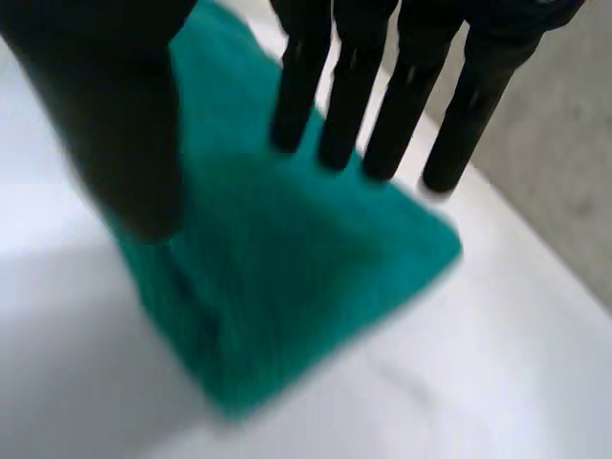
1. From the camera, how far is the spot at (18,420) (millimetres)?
around 103mm
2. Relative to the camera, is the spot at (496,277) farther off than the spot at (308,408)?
yes
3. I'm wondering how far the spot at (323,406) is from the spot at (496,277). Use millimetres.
around 265mm
